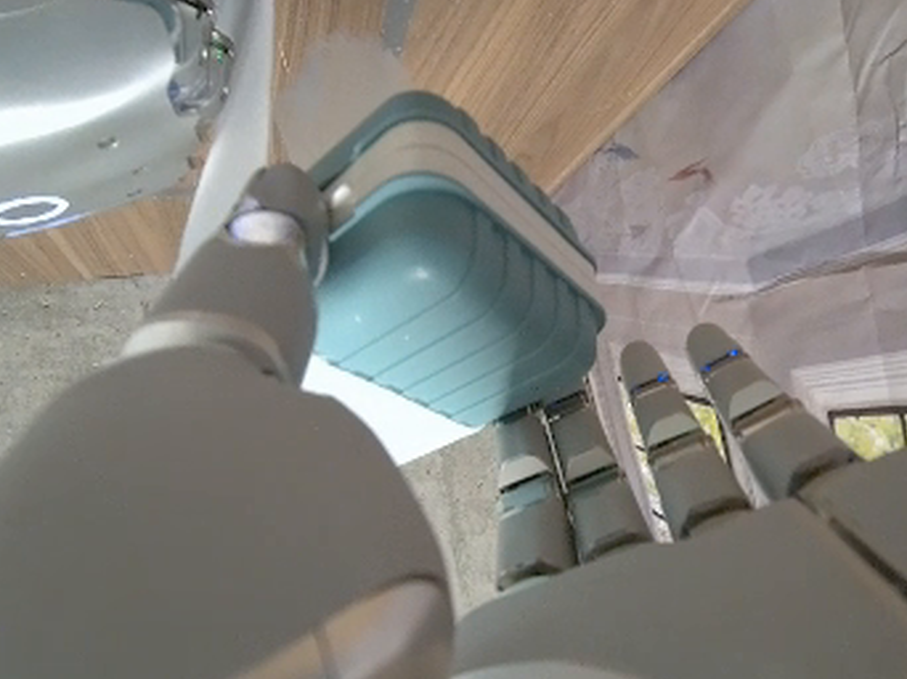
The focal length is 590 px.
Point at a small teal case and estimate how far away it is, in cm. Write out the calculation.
Location: (460, 316)
Edges: (318, 161), (555, 397)
Size in pixels = sqrt((555 - 318)**2 + (397 - 161)**2) = 334 px
True size ~ 7.4 cm
Depth = focal length * true size / size in pixels = 590 * 7.4 / 334 = 13.1 cm
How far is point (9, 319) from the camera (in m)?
0.66
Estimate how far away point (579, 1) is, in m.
0.40
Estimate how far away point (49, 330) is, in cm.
67.0
